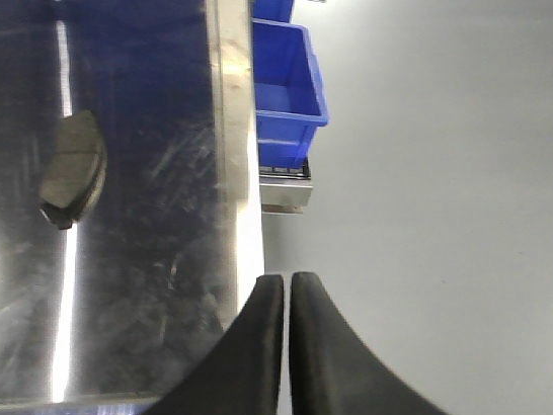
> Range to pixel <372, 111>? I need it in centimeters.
161.1 cm
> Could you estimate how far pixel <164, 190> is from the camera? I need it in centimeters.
38.9 cm
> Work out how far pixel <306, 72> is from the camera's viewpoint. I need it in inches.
48.2 in
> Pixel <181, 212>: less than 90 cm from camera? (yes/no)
Yes
